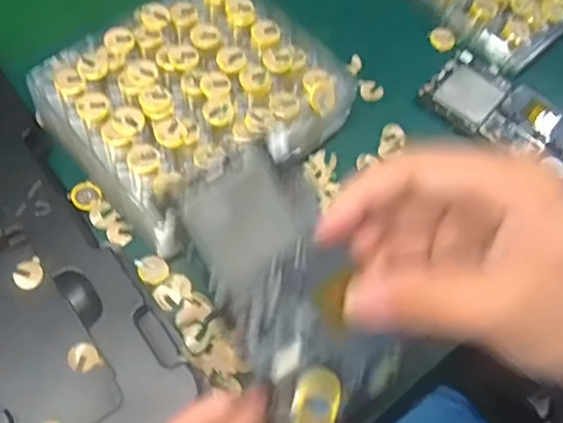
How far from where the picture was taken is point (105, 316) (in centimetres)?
34.0

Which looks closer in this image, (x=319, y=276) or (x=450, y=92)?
(x=319, y=276)

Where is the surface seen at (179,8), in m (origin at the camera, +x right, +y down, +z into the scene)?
(-0.072, -0.142, 0.409)

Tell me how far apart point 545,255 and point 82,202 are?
10.95 inches

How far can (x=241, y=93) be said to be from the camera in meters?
0.392

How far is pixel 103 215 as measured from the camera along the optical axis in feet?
1.269

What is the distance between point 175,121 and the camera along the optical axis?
1.187 ft

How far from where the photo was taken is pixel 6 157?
0.377m

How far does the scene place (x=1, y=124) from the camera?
39.2 cm

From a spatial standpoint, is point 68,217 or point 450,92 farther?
point 450,92

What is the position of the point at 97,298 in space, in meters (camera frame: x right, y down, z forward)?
(-0.111, 0.053, 0.345)

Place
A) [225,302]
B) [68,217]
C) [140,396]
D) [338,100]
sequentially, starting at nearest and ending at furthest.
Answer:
1. [225,302]
2. [140,396]
3. [68,217]
4. [338,100]

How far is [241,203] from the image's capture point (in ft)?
0.803

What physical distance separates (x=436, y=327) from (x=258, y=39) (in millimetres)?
243

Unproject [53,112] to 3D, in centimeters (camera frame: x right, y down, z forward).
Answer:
(-14.9, -6.5, 37.3)

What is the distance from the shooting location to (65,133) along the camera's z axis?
37.6 cm

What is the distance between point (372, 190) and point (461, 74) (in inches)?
10.66

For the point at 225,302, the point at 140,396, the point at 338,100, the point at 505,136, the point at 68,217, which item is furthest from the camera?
the point at 505,136

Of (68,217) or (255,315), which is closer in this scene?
(255,315)

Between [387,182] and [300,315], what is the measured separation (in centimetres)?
6.7

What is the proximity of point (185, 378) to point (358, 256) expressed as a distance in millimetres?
132

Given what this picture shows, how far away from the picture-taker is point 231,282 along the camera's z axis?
24.0 centimetres

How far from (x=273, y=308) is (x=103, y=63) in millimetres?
219
